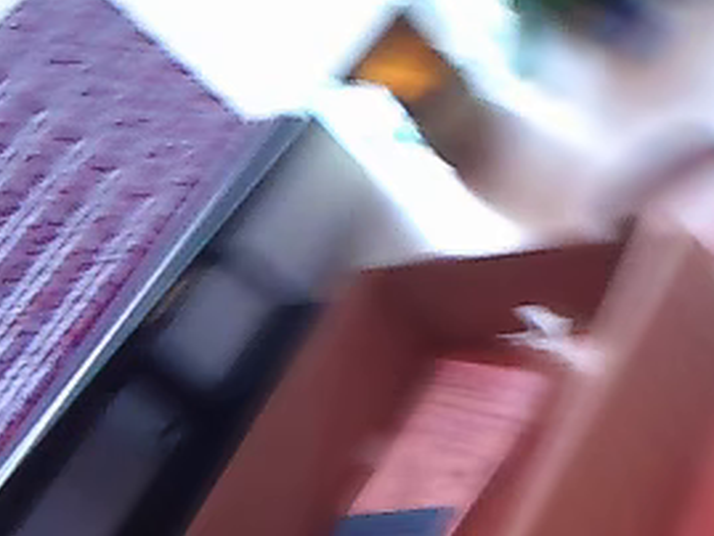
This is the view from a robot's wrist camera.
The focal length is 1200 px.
The depth of the spot at pixel (x=566, y=202) is 25.0 inches.
The spot at pixel (x=78, y=33) has a depth from the camera of 23.0 inches.
Along the viewing axis, the spot at pixel (x=314, y=221) lies beyond the spot at pixel (x=656, y=306) by 15.6 inches.
Weighing the spot at pixel (x=641, y=210) against the spot at pixel (x=372, y=232) for camera distance, the nearer is the spot at pixel (x=641, y=210).
The camera's distance to the spot at pixel (x=280, y=502) comes out to 21.8 inches.
The straight-line distance between the spot at pixel (x=566, y=202) and the spot at pixel (x=78, y=33) is 9.8 inches.
